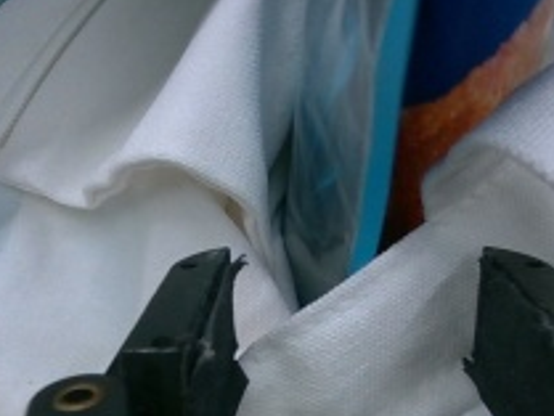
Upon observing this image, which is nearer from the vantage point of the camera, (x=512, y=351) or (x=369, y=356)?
(x=512, y=351)

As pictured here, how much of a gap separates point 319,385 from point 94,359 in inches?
3.90

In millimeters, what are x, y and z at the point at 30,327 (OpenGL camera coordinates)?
(-78, -38, -184)

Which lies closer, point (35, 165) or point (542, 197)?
point (542, 197)

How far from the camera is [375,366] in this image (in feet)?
0.345

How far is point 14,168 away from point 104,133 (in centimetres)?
3.6

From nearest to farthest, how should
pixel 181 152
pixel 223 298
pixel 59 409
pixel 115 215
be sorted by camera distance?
pixel 59 409
pixel 223 298
pixel 181 152
pixel 115 215

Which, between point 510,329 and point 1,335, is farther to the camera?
point 1,335

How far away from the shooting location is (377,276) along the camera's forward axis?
0.336 feet

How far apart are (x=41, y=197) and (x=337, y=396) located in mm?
153

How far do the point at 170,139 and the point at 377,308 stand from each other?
0.300ft

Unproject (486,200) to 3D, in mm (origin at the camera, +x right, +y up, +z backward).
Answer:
(40, 2, -109)

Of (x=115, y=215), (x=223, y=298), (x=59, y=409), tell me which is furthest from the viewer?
(x=115, y=215)

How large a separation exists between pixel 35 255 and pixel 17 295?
0.015 meters

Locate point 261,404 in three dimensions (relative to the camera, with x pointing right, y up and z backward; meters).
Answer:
(-0.003, -0.037, -0.105)

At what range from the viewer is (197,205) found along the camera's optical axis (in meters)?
0.196

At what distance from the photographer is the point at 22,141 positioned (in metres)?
0.235

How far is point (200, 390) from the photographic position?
74 mm

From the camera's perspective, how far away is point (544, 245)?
0.368 feet

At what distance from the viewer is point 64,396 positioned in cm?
6.8

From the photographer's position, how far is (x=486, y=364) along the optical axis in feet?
0.298

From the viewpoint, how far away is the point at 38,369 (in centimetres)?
17.6
